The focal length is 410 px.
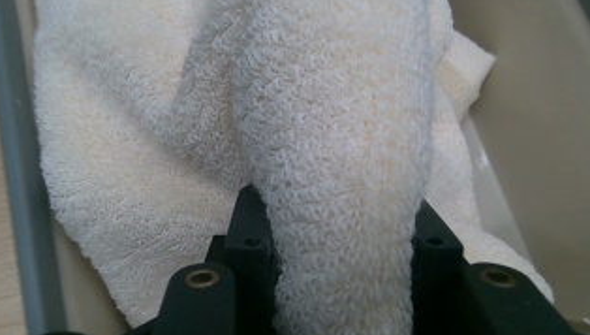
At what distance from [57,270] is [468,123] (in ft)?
0.644

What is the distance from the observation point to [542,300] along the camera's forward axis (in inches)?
2.59

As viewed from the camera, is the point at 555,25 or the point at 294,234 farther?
the point at 555,25

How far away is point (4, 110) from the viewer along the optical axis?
0.108m

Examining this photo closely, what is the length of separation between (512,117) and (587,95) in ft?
0.127

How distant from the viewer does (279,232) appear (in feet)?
0.281

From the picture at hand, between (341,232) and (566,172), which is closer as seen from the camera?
(341,232)

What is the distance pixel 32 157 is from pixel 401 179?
9.0 centimetres

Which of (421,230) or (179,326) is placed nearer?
(179,326)

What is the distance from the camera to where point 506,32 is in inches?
7.19

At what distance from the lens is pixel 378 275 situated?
79 mm

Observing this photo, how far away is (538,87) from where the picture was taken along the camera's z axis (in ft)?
0.563

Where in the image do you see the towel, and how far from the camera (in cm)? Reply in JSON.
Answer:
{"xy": [335, 153], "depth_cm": 8.5}

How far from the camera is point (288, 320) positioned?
81 mm

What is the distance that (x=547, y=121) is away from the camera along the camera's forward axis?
0.170 metres

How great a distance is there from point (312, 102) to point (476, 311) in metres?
0.051

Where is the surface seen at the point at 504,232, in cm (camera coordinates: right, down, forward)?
(10.0, 3.1, 19.7)

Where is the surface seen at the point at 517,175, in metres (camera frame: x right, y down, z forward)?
(0.103, 0.004, 0.192)
